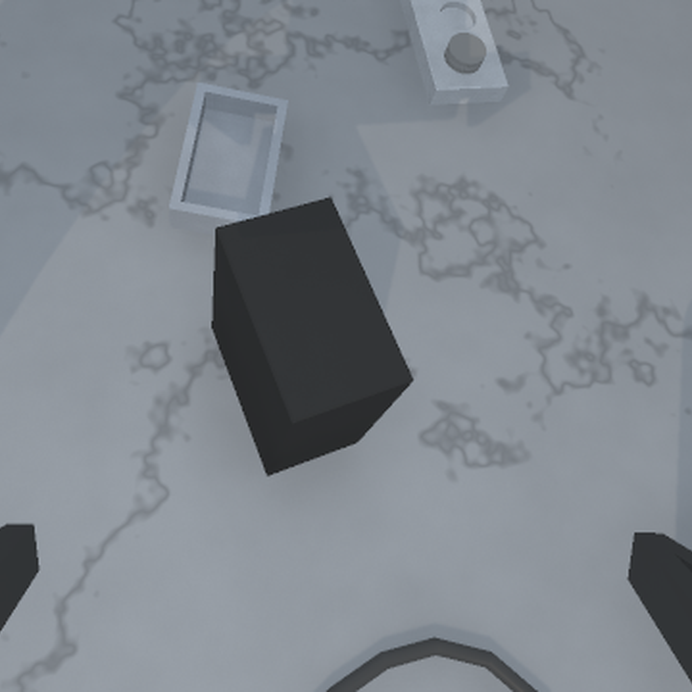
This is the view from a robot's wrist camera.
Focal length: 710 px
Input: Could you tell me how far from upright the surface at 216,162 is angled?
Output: about 90 deg
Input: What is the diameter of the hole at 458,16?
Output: about 20 millimeters
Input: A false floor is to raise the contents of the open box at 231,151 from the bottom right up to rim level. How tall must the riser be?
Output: about 12 millimeters
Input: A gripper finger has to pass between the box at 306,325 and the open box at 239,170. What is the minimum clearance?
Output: about 32 millimeters
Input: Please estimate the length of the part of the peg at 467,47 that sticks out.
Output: about 8 millimeters
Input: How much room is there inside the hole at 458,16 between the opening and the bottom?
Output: about 4 millimeters
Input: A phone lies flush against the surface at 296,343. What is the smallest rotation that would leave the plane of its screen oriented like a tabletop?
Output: about 0 deg
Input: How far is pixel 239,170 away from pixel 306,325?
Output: about 141 millimeters
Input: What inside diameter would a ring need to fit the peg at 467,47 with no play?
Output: about 20 millimeters
